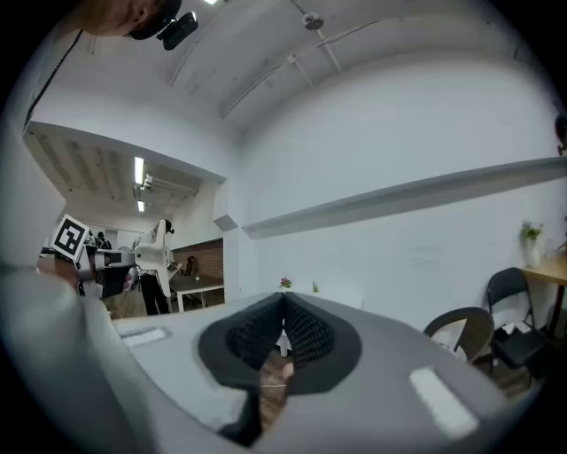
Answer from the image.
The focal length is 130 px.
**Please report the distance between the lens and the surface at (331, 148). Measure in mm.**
1015 mm

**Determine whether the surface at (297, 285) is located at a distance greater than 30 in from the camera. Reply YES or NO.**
YES

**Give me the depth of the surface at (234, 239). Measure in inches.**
63.5 in

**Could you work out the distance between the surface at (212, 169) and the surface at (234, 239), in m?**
0.936 m

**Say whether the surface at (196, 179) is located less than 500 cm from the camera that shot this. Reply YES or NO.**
YES

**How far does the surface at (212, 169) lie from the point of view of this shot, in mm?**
1497 mm

